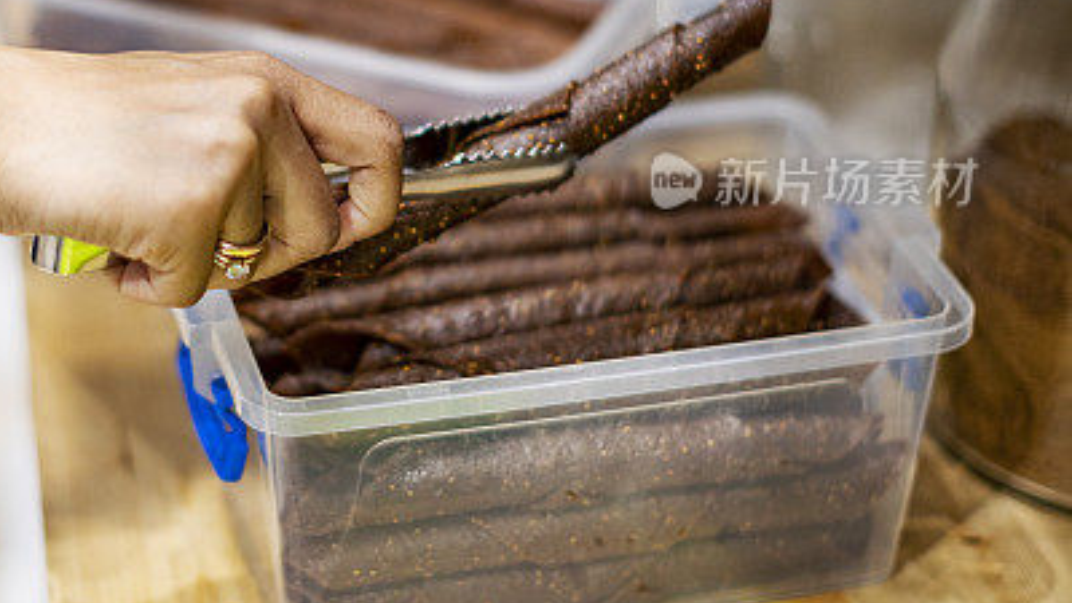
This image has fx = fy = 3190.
Input: Please determine how far apart the metal tongs @ (422, 183) and the brown snack stick @ (593, 529) are. Answer in cm. Roughly is fine.
Output: ~15cm
